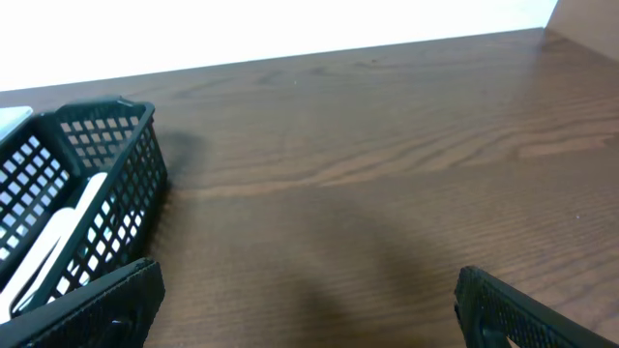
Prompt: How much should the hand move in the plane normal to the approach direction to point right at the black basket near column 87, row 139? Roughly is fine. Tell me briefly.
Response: Shift 24 cm to the left and 4 cm down.

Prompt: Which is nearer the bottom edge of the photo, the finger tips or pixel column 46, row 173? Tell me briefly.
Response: The finger tips are nearer the bottom of the photo than pixel column 46, row 173.

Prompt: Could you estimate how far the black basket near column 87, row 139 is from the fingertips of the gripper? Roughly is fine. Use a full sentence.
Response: The gap between the jaw tips and the black basket near column 87, row 139 is about 34 cm.

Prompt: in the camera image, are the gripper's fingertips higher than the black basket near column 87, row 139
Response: No.

